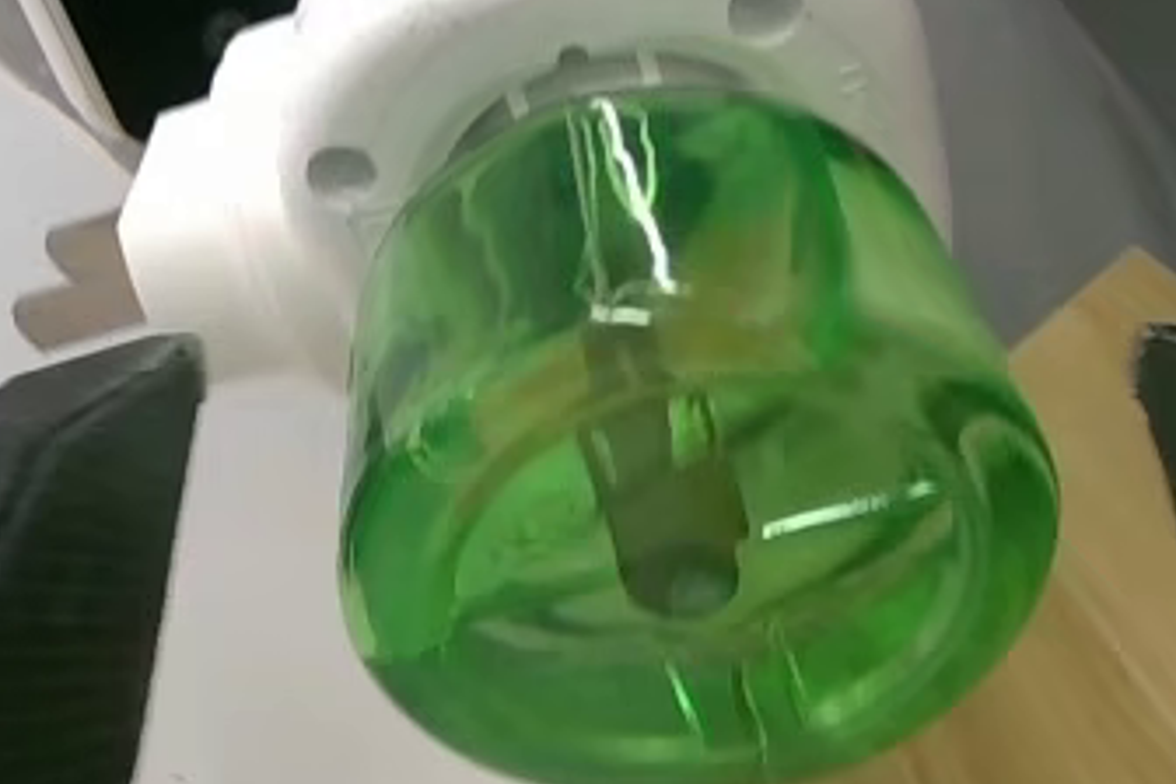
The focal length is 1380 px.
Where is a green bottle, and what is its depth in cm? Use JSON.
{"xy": [705, 488], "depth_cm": 9.2}
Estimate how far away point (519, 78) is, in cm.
11.4
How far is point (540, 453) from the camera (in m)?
0.091
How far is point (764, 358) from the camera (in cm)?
8.8
